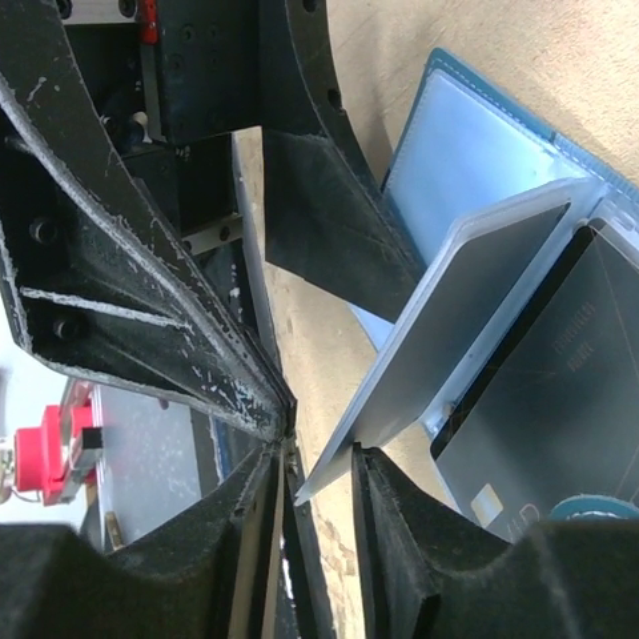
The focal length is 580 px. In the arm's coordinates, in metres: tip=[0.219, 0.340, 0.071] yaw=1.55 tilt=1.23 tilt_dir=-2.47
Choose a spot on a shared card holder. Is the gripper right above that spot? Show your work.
Shared card holder: at (631, 380)
Spot straight below the gripper: (473, 452)
Error right in the image: about 0.052 m
Error up in the image: about 0.022 m
Image right, in the arm's axes = (cos(yaw), sin(yaw)) = (cos(1.55), sin(1.55)) = (0.021, 1.000)
Image up, in the arm's axes = (-sin(yaw), cos(yaw)) = (-1.000, 0.021)
Move = error right * image right + error up * image up = 0.052 * (0.021, 1.000) + 0.022 * (-1.000, 0.021) = (-0.021, 0.052) m
Target = tip + move = (0.219, 0.340) + (-0.021, 0.052) = (0.198, 0.392) m
Length of the move = sqrt((-0.021)^2 + 0.052^2) = 0.056 m
Lined up (within 0.02 m)? 0.056 >= 0.02, so no
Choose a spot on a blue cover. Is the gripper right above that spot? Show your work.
Blue cover: at (525, 152)
Spot straight below the gripper: (473, 452)
Error right in the image: about 0.029 m
Error up in the image: about 0.082 m
Image right, in the arm's axes = (cos(yaw), sin(yaw)) = (cos(1.55), sin(1.55)) = (0.021, 1.000)
Image up, in the arm's axes = (-sin(yaw), cos(yaw)) = (-1.000, 0.021)
Move = error right * image right + error up * image up = 0.029 * (0.021, 1.000) + 0.082 * (-1.000, 0.021) = (-0.081, 0.031) m
Target = tip + move = (0.219, 0.340) + (-0.081, 0.031) = (0.138, 0.371) m
Length of the move = sqrt((-0.081)^2 + 0.031^2) = 0.087 m
Lined up (within 0.02 m)? 0.087 >= 0.02, so no
